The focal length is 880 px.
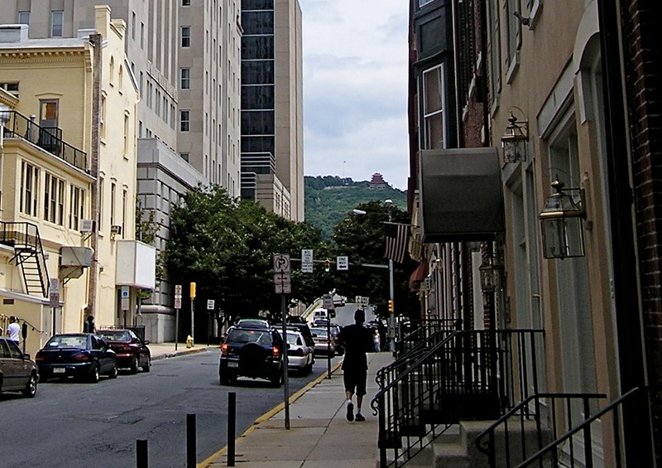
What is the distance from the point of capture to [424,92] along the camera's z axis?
64.7ft

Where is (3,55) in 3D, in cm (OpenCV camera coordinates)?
(-1568, -852, 4209)

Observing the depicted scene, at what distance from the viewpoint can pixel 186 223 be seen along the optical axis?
56.1 metres

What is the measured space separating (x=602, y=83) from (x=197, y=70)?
69.0 meters

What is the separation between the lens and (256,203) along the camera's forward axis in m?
65.1

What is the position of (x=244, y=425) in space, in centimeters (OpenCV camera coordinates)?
(-159, 350, 1611)

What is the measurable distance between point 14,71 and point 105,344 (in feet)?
68.9

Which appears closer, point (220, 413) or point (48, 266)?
point (220, 413)

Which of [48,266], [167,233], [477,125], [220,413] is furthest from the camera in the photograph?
[167,233]

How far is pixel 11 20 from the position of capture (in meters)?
56.4

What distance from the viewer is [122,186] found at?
45844 millimetres

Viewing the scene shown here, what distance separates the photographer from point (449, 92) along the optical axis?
61.4ft

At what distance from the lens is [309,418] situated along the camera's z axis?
1661 centimetres

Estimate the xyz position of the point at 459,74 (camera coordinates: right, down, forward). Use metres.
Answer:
(2.54, -3.15, 17.34)

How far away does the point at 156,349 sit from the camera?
4541 cm

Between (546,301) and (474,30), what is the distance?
7363 millimetres

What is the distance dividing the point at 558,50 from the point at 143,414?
12.4m

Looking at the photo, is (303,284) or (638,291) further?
(303,284)

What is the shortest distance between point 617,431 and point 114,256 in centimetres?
4109

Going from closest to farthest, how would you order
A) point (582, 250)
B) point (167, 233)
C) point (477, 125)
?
1. point (582, 250)
2. point (477, 125)
3. point (167, 233)

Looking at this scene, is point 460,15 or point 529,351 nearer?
point 529,351

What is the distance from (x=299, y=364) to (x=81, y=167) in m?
17.9

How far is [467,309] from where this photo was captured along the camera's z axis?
16.5 meters
